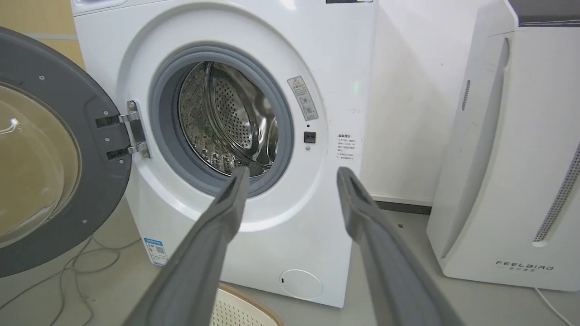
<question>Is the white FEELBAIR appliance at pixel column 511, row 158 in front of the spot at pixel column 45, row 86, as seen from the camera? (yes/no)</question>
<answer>no</answer>
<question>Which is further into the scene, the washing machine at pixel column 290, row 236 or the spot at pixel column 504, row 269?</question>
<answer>the spot at pixel column 504, row 269</answer>
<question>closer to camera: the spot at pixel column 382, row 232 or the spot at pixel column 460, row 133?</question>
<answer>the spot at pixel column 382, row 232</answer>
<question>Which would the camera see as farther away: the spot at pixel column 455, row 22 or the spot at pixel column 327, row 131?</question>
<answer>the spot at pixel column 455, row 22</answer>
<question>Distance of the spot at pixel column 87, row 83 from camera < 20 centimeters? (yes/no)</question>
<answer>no</answer>
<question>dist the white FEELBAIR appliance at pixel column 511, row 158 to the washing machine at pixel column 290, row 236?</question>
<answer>51.2 centimeters</answer>
